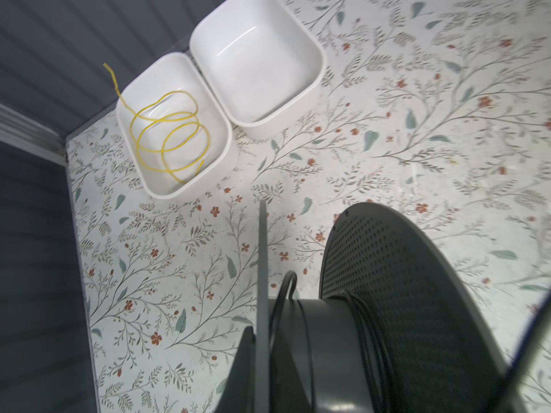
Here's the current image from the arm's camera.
real distance the surface at (92, 181) to the surface at (434, 65): 0.644 meters
the surface at (500, 42) to the surface at (72, 137) dist: 0.835 meters
distance camera to the surface at (72, 137): 0.536 meters
